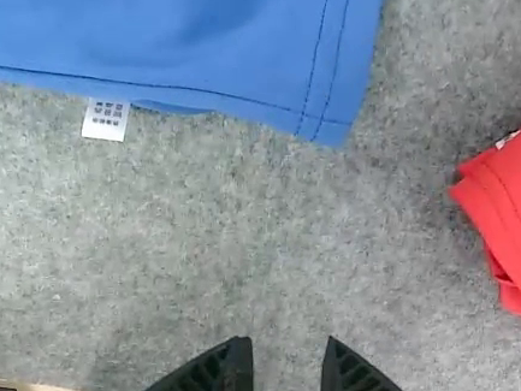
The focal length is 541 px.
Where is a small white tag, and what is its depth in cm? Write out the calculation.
Position in the image: (106, 117)
Edge pixels: (84, 117), (127, 123)
Size in the image = √((127 − 84)² + (123 − 117)²) = 43 px
Real size ≈ 1.6 cm
Distance = focal length × real size ÷ size in the image = 541 × 1.6 ÷ 43 = 20.1 cm
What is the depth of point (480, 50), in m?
0.205
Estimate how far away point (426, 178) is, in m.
0.219
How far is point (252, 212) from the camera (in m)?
0.217
